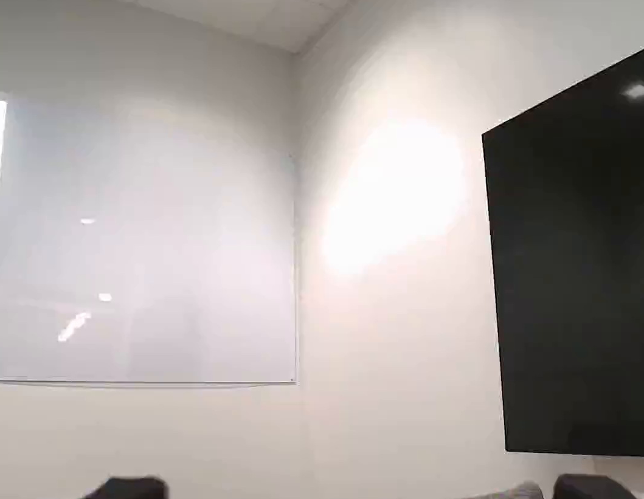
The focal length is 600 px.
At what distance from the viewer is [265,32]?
317.1 cm

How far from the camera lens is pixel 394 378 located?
2.26 metres

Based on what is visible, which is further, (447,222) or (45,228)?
(45,228)

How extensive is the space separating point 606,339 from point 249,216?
1.98 meters

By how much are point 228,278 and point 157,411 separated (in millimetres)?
707

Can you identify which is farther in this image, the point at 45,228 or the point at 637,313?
the point at 45,228

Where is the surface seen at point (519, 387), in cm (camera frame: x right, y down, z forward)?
(54.2, 36.7, 155.6)

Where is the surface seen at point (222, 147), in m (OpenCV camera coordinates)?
(-0.492, -0.518, 3.007)

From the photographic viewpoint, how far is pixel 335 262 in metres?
2.74

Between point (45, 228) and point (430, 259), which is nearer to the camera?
point (430, 259)

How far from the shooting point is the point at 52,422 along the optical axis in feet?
7.54

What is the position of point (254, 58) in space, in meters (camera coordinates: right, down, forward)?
(-0.360, -1.022, 3.227)

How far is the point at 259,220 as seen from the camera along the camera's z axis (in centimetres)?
300.7

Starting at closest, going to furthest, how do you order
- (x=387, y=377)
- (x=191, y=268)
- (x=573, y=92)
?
(x=573, y=92) → (x=387, y=377) → (x=191, y=268)

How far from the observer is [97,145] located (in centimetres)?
269.1

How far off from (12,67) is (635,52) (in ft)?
7.99

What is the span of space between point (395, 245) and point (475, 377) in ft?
2.21

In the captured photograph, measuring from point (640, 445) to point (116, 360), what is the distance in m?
2.04

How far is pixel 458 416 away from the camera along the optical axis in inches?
76.10

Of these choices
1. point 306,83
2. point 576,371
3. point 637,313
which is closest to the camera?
point 637,313

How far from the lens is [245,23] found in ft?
10.18

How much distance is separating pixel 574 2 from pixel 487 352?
1.09 m

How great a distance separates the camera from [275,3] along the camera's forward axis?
2964 mm
